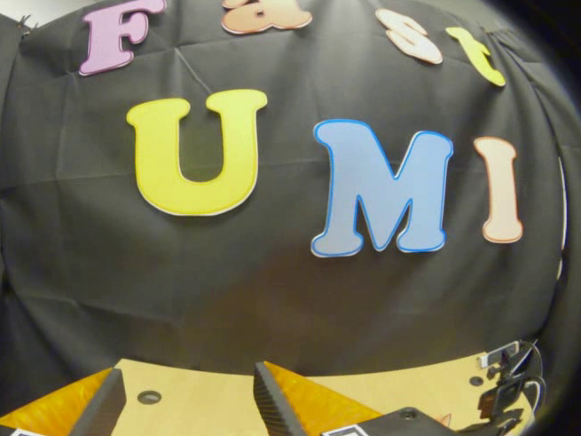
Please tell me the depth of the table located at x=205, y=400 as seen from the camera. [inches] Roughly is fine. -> Estimated at 21 in.
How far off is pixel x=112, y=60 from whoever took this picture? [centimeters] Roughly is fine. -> Somewhere near 66 cm.
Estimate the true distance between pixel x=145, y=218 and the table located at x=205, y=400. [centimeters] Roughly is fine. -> roughly 54 cm
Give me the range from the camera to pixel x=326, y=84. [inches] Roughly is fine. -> 27 in from the camera.
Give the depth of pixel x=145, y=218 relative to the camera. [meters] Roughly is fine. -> Looks like 0.63 m.
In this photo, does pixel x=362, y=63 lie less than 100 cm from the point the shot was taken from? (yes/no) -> yes
